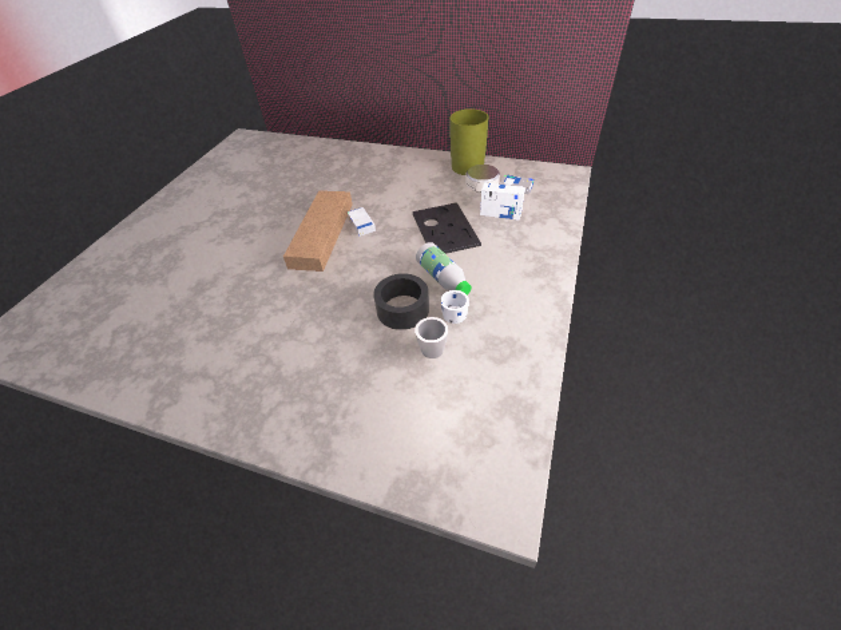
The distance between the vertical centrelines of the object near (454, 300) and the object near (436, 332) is 3.7 inches.
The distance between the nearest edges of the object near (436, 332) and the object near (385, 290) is 1.4 inches.
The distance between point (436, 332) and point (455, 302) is 3.7 inches.
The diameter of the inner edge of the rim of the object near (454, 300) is 1.7 inches.
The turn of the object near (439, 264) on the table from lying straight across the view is 57°.
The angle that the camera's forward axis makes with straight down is 42°.
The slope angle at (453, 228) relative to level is 1°.
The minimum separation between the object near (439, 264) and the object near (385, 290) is 1.4 inches.
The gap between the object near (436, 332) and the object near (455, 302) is 1.6 inches.
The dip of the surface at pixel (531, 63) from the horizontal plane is 90°.
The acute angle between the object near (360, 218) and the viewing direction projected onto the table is 23°.
